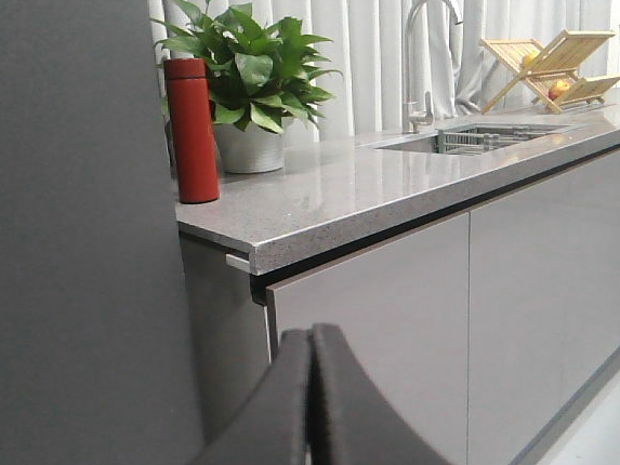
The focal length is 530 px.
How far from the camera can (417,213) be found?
883 millimetres

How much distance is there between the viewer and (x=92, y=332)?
518mm

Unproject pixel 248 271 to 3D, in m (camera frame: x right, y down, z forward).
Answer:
(-0.078, 0.050, 0.675)

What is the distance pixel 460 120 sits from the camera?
198.7 cm

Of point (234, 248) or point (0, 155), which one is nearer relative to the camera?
point (0, 155)

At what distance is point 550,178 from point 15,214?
1.13 meters

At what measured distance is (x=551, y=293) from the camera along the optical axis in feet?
4.40

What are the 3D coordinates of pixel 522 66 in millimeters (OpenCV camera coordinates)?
(839, -658, 2111)

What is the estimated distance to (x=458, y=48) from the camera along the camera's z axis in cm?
214.0

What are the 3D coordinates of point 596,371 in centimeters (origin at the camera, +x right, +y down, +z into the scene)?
(88.3, 42.7, 168.1)

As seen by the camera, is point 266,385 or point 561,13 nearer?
point 266,385

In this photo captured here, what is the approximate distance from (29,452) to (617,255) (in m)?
1.70

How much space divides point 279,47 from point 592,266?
3.558 feet

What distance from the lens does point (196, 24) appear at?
111.4 centimetres

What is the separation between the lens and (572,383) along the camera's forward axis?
1.55 metres

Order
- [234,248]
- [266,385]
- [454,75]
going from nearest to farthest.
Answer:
1. [266,385]
2. [234,248]
3. [454,75]

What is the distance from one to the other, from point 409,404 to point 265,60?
0.68 meters

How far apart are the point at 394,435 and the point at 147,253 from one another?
0.52 meters

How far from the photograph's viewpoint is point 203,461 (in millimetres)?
68

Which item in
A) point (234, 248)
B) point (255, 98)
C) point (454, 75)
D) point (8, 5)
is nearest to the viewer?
point (8, 5)

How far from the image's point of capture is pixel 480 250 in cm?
105.0

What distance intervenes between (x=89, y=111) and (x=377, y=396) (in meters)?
0.47

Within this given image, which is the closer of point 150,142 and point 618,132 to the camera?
point 150,142
